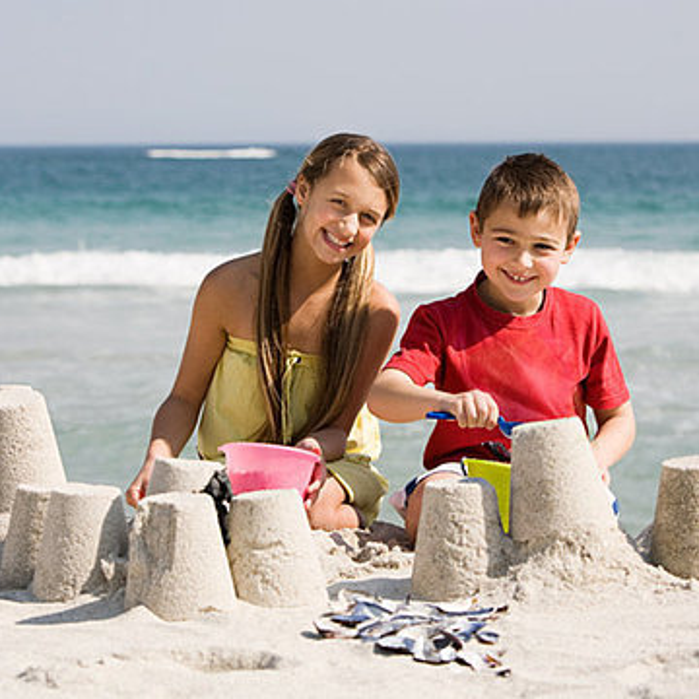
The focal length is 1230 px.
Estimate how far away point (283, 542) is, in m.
2.96
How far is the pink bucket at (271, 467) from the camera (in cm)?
328.7
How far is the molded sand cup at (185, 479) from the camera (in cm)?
312.9
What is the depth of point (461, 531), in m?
2.97
